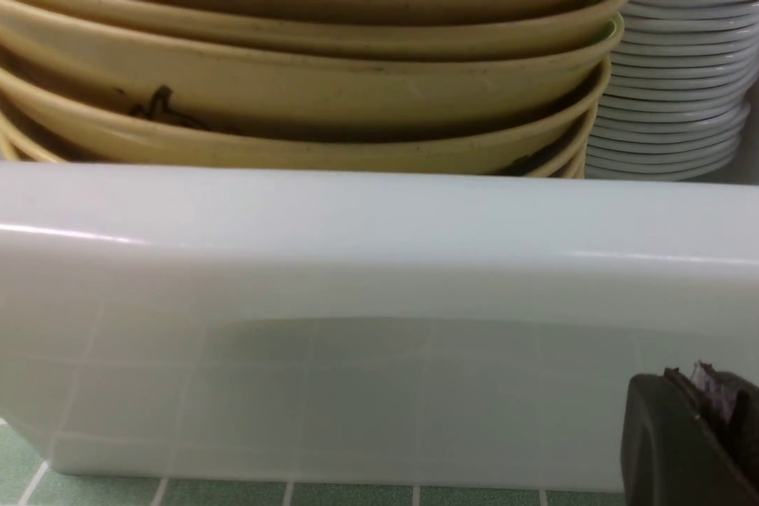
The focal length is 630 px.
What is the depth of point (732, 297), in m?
0.133
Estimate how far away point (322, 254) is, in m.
0.130
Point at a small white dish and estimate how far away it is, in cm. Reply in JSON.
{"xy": [641, 37], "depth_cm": 31.9}
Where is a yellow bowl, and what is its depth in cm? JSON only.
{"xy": [219, 88], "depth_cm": 14.6}
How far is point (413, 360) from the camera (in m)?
0.170
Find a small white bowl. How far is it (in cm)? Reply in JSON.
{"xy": [656, 62], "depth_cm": 32.5}
